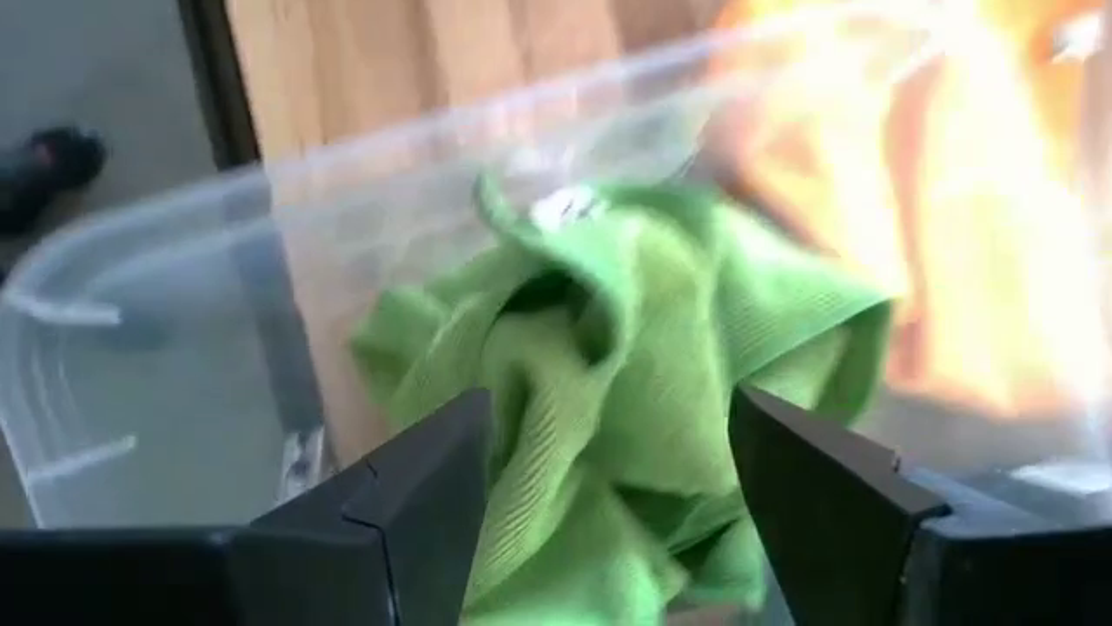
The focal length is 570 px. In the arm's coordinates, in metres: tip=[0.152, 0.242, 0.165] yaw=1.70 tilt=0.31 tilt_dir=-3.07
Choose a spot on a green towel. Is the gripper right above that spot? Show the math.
Green towel: pixel (628, 376)
Spot straight below the gripper: (604, 378)
Offset right in the image ≈ 0.009 m
Offset up in the image ≈ -0.002 m
Image right, in the arm's axes = (cos(yaw), sin(yaw)) = (cos(1.70), sin(1.70)) = (-0.129, 0.992)
Image up, in the arm's axes = (-sin(yaw), cos(yaw)) = (-0.992, -0.129)
Move = offset right * image right + offset up * image up = 0.009 * (-0.129, 0.992) + (-0.002) * (-0.992, -0.129) = (0.001, 0.009) m
Goal = tip + move = (0.152, 0.242) + (0.001, 0.009) = (0.153, 0.251) m
Length of the move = sqrt(0.001^2 + 0.009^2) = 0.009 m
Lined up (within 0.02 m)? 0.009 < 0.02, so yes
